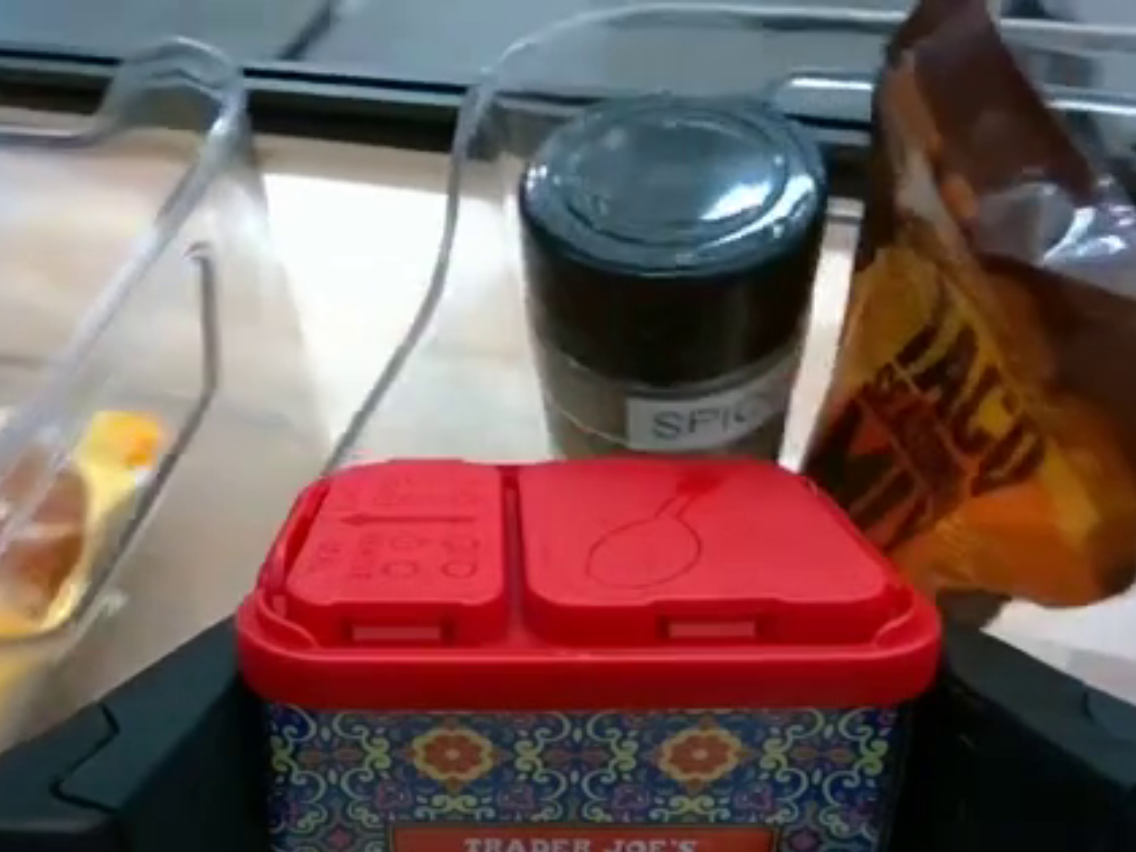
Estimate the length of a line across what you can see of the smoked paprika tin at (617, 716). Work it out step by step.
Real size ≈ 5.6 cm
Opposite edges: (271, 716), (902, 716)
Size in the image = 902 - 271 = 631 px
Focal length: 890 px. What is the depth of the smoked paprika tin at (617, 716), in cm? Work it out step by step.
Depth = focal length * real size / size in the image = 890 * 5.6 / 631 = 7.9 cm
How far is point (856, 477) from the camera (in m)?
0.165
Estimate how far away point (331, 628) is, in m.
0.079
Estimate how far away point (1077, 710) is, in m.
0.074
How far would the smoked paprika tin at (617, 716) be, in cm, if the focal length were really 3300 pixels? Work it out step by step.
Depth = focal length * real size / size in the image = 3300 * 5.6 / 631 = 29.3 cm
